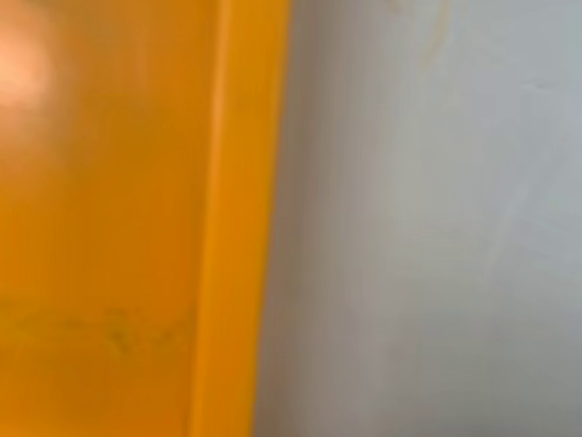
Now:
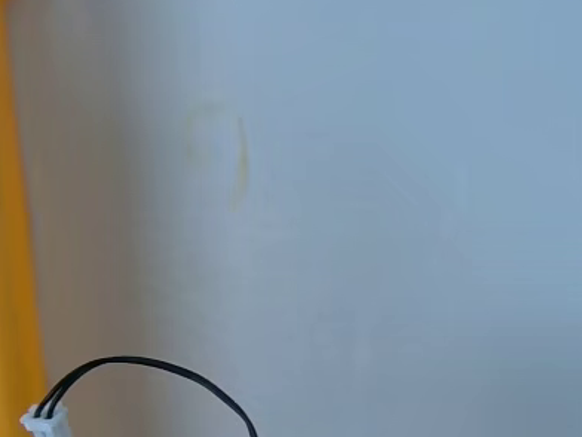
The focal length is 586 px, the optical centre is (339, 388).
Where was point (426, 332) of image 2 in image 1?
[560, 228]
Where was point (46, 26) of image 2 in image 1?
out of view
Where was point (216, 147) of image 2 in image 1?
[419, 0]
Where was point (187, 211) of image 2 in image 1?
[378, 62]
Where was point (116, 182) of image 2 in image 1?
[316, 13]
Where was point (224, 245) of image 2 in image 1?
[405, 105]
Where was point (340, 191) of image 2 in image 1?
[521, 74]
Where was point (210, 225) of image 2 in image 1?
[396, 81]
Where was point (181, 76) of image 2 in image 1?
out of view
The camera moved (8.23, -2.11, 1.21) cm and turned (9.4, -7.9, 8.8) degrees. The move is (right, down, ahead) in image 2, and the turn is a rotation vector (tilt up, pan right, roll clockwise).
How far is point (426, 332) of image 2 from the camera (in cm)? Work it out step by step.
Same point in image 1: (560, 228)
Lens distortion: small
Without the rotation = (560, 228) rotated by (-9.4, 7.9, -8.8) degrees = (626, 282)
Shift in x = 626 - 426 = 200 px
Pixels from centre = 626 - 339 = 287 px
Depth = (focal length * move right - pixels from centre * move ahead) / shift = (586 * 8.23 - 287 * 1.21) / 200 = (4822.78 - 347.27) / 200 = 4475.51 / 200 = 22.4 cm
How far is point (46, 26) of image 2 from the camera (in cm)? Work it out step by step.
Same point in image 1: out of view, so can't triangulate
Estimated depth ≈ 19.5 cm
